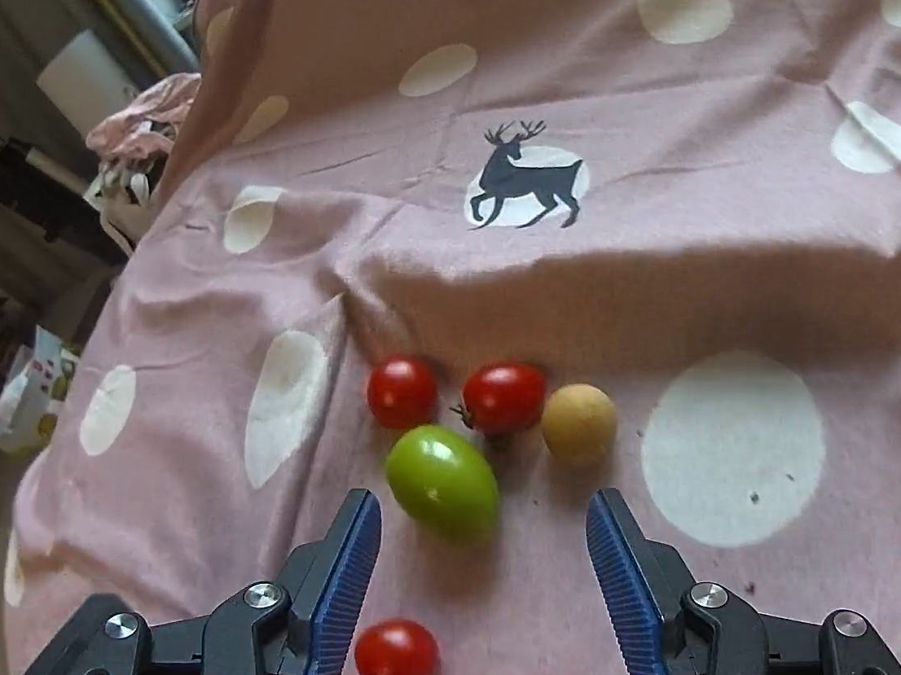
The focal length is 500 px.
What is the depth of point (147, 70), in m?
0.744
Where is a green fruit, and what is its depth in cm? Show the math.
Pixel: (442, 482)
Edge pixels: (390, 452), (497, 511)
Size in the image = √((497 − 390)² + (511 − 452)²) = 122 px
True size ≈ 4.1 cm
Depth = focal length × true size / size in the image = 500 × 4.1 / 122 = 16.8 cm
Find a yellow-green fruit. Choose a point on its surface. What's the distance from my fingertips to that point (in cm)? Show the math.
Where the fingertips would meet: at (487, 509), depth ≈ 12.9 cm
Yellow-green fruit: at (577, 423), depth ≈ 16.0 cm
Forward = object depth − fingertip depth = 16.0 − 12.9 = 3.1 cm
Right of the fingertips ≈ 2.9 cm
Down from the fingertips ≈ -1.9 cm
Total distance = √(forward² + right² + down²) = √(3.1² + 2.9² + (-1.9)²) = 4.7 cm
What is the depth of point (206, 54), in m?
0.392
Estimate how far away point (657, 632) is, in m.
0.070
